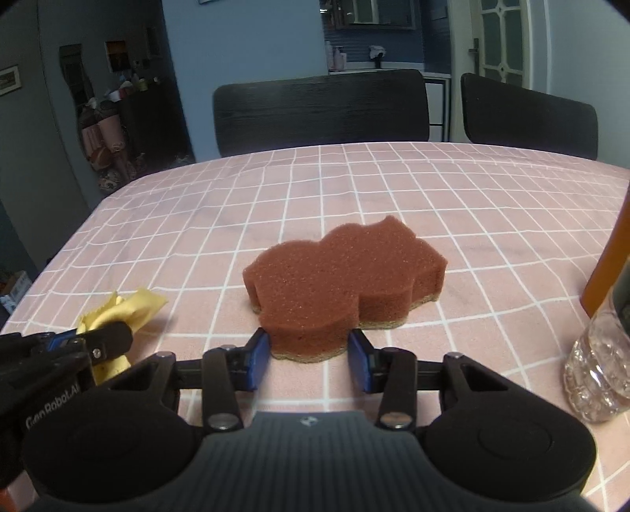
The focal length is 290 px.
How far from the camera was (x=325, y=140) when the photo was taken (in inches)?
19.41

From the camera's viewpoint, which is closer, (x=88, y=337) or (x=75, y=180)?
(x=88, y=337)

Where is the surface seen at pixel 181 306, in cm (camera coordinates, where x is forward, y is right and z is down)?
(21.3, -10.2, 3.0)

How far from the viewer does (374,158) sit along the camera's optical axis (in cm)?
39.9

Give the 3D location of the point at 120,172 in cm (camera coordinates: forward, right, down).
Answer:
(219.9, -176.7, -87.5)

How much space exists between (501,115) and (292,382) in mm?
667

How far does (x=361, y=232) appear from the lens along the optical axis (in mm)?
199

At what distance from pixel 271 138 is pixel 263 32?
136.7 centimetres

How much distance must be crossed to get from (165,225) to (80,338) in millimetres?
233

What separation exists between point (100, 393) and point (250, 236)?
0.760 feet

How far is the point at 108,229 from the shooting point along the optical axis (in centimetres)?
34.3

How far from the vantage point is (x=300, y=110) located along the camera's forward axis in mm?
480

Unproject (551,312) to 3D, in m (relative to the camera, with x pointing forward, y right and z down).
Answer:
(0.160, 0.173, 0.032)

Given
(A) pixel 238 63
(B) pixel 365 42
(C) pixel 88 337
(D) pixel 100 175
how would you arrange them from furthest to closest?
1. (D) pixel 100 175
2. (B) pixel 365 42
3. (A) pixel 238 63
4. (C) pixel 88 337

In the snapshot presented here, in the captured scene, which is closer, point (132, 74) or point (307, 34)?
point (307, 34)

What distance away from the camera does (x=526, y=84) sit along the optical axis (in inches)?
31.54

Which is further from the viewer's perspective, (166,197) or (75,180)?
(75,180)

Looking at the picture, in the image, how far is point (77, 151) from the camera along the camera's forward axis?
1808 mm

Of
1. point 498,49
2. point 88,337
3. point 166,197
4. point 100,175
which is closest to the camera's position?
point 88,337

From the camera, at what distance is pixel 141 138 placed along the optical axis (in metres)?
2.30

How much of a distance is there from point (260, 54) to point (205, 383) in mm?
1823

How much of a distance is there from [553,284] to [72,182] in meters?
2.84

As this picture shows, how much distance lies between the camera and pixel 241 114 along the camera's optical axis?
48.8 centimetres
